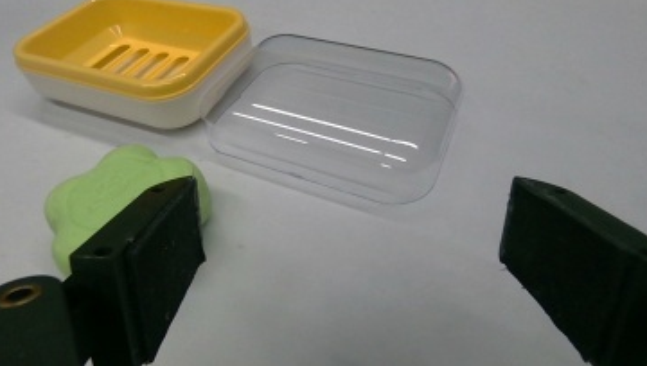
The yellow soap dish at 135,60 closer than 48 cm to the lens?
yep
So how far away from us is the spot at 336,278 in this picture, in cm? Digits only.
16.3
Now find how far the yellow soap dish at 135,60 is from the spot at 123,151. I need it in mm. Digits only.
135
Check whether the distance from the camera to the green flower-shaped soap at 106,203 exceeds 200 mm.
nope
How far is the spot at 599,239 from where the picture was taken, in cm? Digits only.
7.0
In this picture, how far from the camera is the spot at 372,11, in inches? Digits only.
12.4
